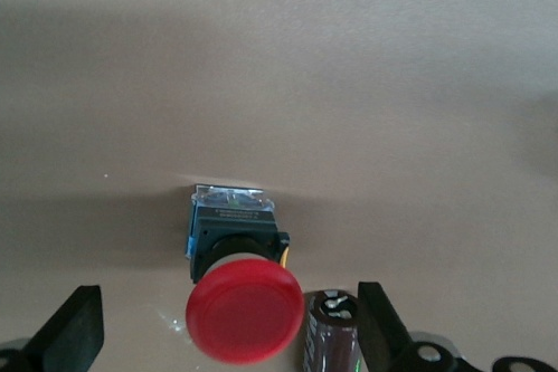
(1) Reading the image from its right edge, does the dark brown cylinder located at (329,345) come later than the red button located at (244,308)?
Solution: no
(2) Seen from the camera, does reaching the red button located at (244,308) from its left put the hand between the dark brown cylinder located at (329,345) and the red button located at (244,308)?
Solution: no
